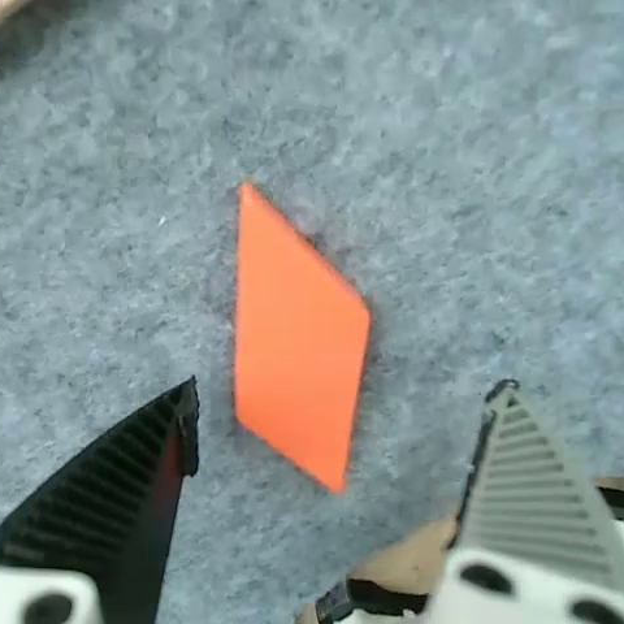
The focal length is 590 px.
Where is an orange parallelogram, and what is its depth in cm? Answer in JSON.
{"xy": [302, 319], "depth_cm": 11.0}
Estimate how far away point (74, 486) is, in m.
0.094
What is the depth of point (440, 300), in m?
0.120
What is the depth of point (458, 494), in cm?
14.6
